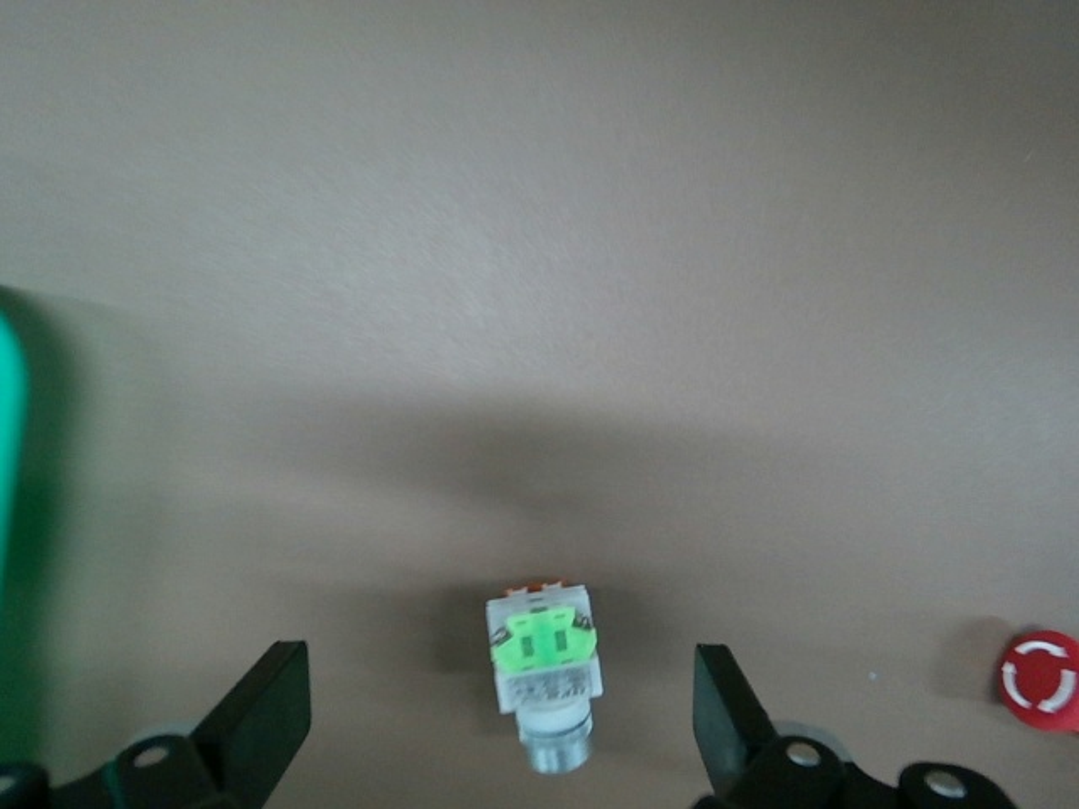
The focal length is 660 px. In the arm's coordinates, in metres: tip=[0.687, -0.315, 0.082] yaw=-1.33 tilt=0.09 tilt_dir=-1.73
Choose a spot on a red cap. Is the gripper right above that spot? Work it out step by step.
Red cap: at (1039, 666)
Where the gripper would land: (499, 548)
Offset right in the image ≈ 0.222 m
Offset up in the image ≈ -0.061 m
Image right, in the arm's axes = (cos(yaw), sin(yaw)) = (cos(-1.33), sin(-1.33)) = (0.238, -0.971)
Image up, in the arm's axes = (-sin(yaw), cos(yaw)) = (0.971, 0.238)
Move = offset right × image right + offset up × image up = 0.222 × (0.238, -0.971) + (-0.061) × (0.971, 0.238) = (-0.006, -0.230) m
Target = tip + move = (0.687, -0.315) + (-0.006, -0.230) = (0.681, -0.545) m
Length of the move = √((-0.006)² + (-0.230)²) = 0.230 m
Lined up (within 0.02 m)? 0.230 ≥ 0.02, so no
